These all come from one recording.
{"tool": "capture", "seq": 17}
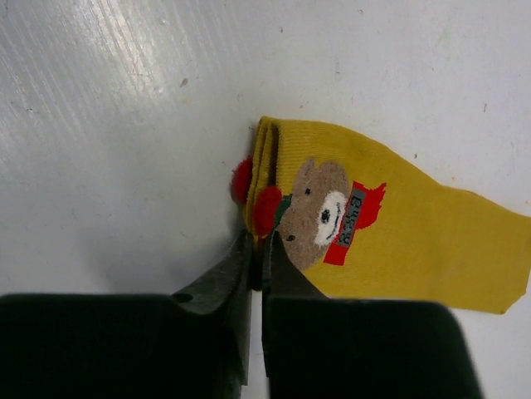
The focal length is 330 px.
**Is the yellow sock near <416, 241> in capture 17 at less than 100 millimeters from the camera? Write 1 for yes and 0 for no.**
0

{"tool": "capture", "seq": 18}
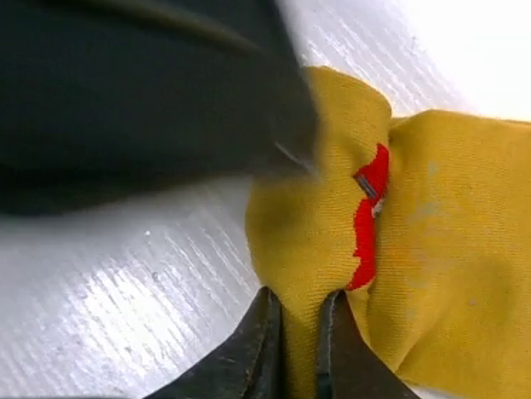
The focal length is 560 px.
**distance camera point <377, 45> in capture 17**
171 millimeters

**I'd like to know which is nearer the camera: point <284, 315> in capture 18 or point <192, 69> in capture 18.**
Point <192, 69> in capture 18

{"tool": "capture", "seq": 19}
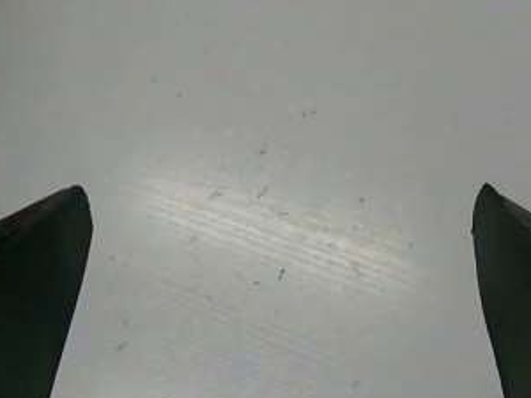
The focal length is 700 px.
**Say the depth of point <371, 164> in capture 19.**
414 millimeters

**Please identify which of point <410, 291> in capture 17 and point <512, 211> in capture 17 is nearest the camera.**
Point <410, 291> in capture 17

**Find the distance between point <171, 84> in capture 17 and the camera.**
126 millimeters

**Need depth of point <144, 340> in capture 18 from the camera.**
164 millimeters

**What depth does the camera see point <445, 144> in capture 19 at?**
402 millimeters

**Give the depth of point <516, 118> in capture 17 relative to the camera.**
245 millimeters

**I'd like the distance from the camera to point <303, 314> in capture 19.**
403 millimeters

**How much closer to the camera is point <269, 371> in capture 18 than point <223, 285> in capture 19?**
336 millimeters

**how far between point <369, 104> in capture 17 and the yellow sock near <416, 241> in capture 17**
85 millimeters

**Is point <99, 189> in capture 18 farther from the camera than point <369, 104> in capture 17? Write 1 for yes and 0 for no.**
0

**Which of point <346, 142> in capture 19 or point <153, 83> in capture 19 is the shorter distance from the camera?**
Point <346, 142> in capture 19

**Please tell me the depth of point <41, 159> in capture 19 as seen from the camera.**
503 millimeters

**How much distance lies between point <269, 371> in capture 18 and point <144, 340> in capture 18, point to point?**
84 millimeters

